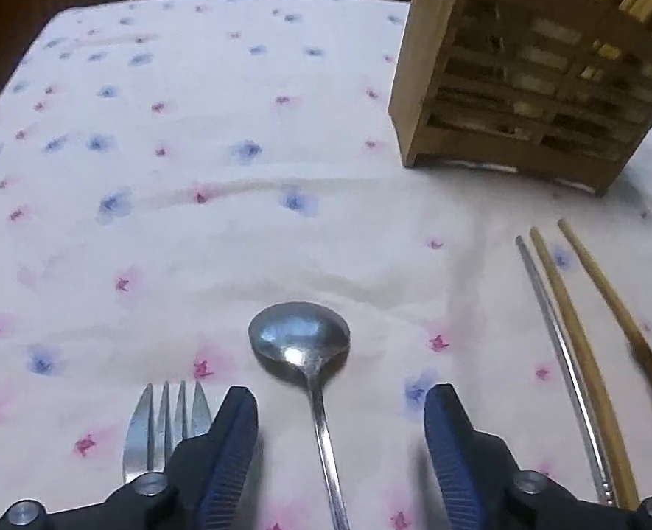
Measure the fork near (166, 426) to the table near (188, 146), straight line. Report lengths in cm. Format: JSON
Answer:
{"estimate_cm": 15.0}
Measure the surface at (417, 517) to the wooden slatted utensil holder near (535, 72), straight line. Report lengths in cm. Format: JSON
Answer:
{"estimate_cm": 21.2}
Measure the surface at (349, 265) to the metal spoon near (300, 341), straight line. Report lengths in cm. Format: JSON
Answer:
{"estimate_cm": 4.5}
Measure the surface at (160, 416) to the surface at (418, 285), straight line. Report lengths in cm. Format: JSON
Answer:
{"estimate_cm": 12.0}
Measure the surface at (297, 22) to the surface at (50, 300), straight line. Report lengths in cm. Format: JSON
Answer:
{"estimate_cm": 30.4}
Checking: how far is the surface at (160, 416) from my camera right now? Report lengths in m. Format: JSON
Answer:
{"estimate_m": 0.143}
